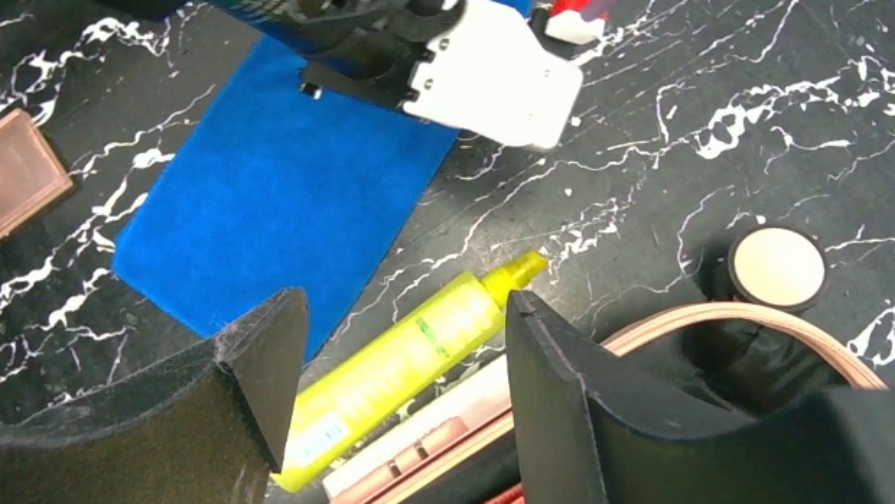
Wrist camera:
Q1. To get the round compact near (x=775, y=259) more centred, should the arm rotate the camera a bit right?
A1. yes

Q2. If I widen the canvas only on the side opposite where the round compact lies relative to the gripper, do I extend the left or right edge?
A2. left

